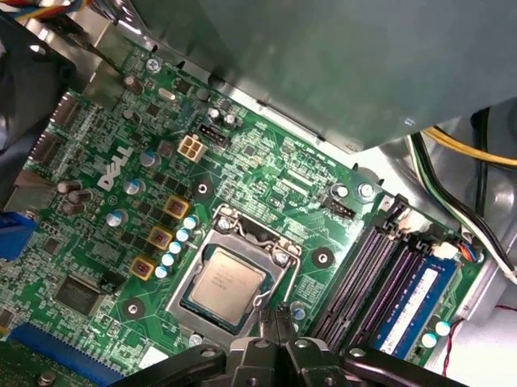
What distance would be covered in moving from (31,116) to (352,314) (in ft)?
0.564

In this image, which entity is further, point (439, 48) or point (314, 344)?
point (314, 344)

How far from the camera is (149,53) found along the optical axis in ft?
0.562

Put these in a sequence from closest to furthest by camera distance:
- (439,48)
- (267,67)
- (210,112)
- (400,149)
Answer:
(439,48), (267,67), (210,112), (400,149)

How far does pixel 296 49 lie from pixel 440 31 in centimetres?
4.9

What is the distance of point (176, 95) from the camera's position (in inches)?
6.77

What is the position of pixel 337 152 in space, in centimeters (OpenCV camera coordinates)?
(4.5, -2.6, 18.2)

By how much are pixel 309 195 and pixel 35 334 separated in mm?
163

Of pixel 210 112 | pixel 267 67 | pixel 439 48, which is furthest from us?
pixel 210 112

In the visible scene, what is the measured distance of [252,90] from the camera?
170 millimetres

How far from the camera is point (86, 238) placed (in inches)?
6.74

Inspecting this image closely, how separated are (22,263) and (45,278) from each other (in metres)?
0.015

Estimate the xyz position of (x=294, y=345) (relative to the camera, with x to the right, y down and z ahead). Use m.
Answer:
(0.012, 0.051, 0.109)

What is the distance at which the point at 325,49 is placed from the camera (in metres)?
0.095

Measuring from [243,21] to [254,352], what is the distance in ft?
0.353

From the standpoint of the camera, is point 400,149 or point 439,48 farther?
point 400,149

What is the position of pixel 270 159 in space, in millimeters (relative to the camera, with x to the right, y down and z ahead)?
(6, -20, 174)

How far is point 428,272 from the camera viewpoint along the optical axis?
0.158 m

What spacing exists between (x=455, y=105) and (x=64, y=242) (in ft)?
0.612

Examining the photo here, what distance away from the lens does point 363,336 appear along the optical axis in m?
0.168

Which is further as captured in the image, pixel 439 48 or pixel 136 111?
pixel 136 111

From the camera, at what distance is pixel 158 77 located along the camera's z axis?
0.172 metres

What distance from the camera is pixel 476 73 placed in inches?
2.74
